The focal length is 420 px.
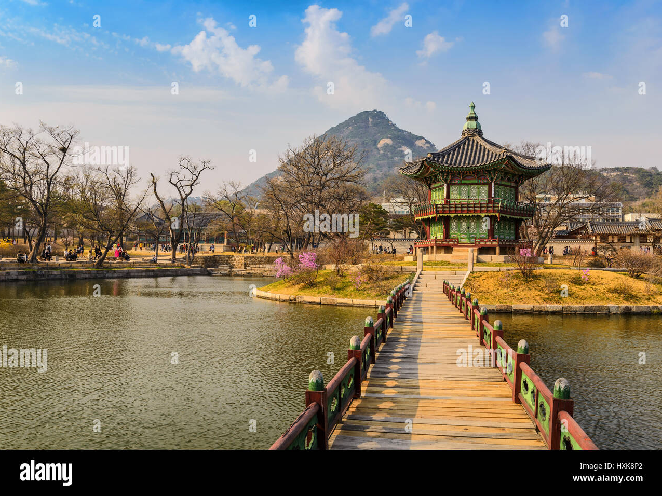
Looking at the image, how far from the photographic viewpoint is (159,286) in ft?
126

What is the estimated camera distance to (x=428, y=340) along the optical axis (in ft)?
42.9

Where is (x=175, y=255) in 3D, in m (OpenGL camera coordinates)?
(-22.32, -1.00, -60.32)

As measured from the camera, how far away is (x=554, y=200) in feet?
200

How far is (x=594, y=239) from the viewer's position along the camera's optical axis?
6248cm

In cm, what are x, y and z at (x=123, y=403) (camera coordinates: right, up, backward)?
(-473, -354, -958)

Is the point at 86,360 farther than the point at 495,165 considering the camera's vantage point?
No

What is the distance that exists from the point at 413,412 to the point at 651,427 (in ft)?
17.1

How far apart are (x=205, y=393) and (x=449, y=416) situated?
19.7 feet

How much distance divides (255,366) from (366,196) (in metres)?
46.1

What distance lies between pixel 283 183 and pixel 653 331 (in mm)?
42719

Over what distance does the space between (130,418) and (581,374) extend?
11.5 m

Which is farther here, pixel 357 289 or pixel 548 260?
pixel 548 260

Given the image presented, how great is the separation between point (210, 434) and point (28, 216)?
57271 millimetres

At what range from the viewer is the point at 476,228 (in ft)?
120

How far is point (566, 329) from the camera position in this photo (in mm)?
18635

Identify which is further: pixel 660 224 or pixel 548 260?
pixel 660 224

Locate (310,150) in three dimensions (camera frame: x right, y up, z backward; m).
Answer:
(-2.49, 11.65, -50.38)

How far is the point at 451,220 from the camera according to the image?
1475 inches

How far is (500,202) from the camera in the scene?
118ft

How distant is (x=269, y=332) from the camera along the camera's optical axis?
17.8 meters
